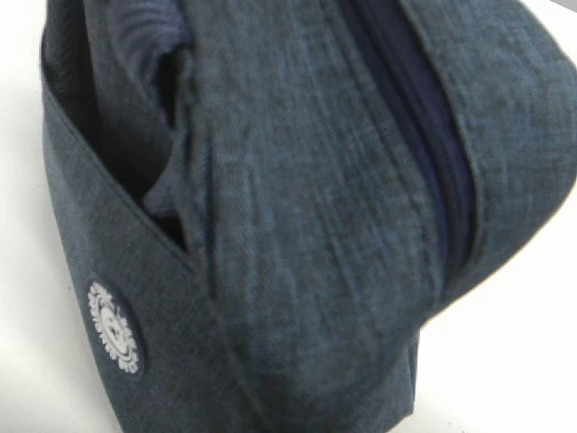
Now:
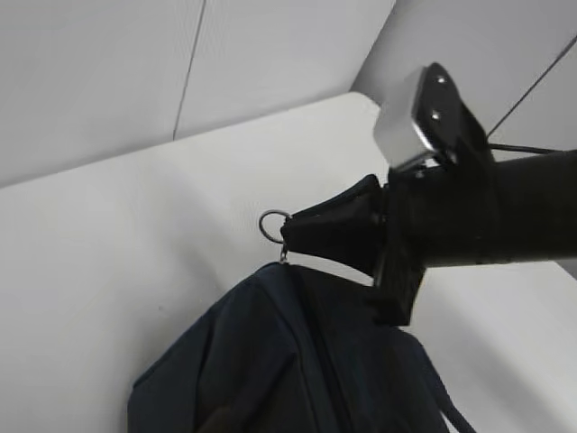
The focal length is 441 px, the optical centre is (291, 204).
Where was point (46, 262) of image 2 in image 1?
out of view
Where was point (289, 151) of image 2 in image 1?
out of view
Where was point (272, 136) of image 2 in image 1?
out of view
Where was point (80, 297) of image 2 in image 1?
out of view
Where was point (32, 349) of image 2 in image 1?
out of view
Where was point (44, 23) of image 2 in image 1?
out of view
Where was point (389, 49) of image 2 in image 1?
out of view
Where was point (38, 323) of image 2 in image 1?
out of view
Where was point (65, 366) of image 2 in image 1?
out of view
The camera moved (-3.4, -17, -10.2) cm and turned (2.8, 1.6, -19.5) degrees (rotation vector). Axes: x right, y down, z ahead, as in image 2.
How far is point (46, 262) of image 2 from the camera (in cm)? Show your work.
Same point in image 1: out of view, so can't triangulate
Estimated depth ≈ 38.2 cm
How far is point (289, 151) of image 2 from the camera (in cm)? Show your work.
Same point in image 1: out of view, so can't triangulate
Estimated depth ≈ 56.3 cm
